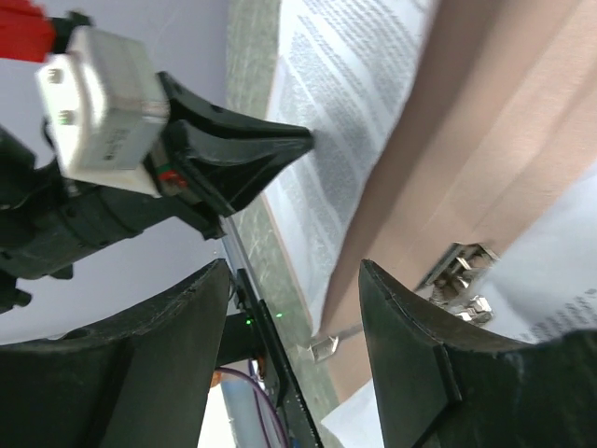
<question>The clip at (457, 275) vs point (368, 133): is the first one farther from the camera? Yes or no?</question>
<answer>No</answer>
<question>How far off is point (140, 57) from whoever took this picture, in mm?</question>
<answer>139 millimetres</answer>
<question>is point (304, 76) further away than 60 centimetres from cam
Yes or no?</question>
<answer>No</answer>
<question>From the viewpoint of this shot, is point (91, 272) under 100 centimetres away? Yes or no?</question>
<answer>Yes</answer>
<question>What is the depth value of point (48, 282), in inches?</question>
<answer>25.9 inches</answer>
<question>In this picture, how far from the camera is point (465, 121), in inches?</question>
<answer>5.8 inches</answer>
